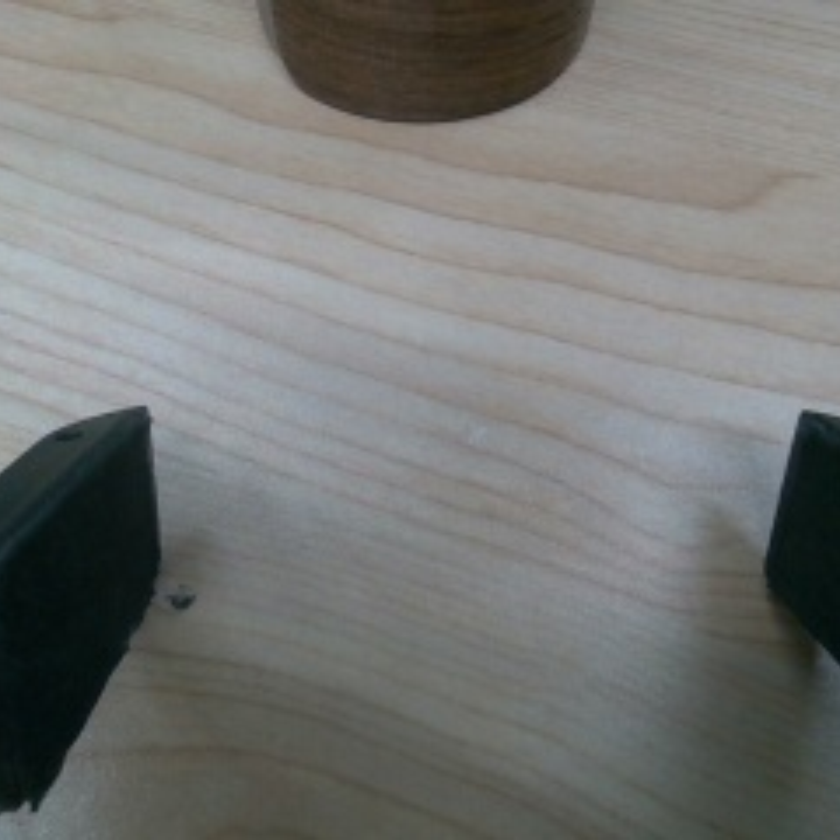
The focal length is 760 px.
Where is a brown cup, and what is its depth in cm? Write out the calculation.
Pixel: (397, 61)
Endpoints: (285, 61), (568, 61)
Size in pixels = 568 - 285 = 283 px
Real size ≈ 5.2 cm
Depth = focal length × real size / size in pixels = 760 × 5.2 / 283 = 14.0 cm
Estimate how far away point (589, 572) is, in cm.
10.1
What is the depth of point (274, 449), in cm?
10.9
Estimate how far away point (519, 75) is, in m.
0.135
